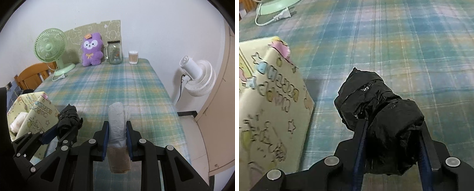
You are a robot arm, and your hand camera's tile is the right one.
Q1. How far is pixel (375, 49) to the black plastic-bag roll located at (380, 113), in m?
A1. 0.189

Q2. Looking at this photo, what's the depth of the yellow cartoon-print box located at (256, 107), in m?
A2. 0.121

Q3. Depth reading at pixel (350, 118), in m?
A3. 0.148

